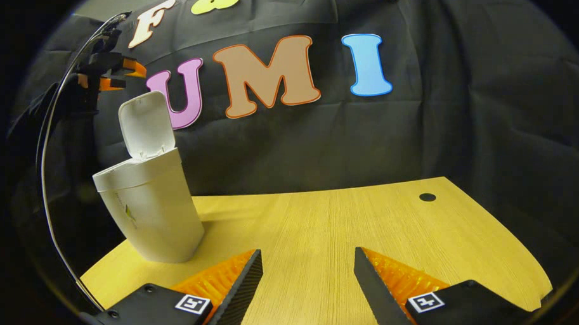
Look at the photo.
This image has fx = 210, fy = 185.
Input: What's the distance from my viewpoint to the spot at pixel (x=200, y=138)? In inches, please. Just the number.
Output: 29.2
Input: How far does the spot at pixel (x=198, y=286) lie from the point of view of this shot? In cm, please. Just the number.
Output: 8.7
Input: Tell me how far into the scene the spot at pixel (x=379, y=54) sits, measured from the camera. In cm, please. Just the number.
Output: 58.6
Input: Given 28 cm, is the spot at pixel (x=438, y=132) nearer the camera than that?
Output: Nope
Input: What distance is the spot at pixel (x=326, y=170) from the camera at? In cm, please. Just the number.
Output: 72.0
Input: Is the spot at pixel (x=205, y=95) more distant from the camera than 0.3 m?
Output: Yep
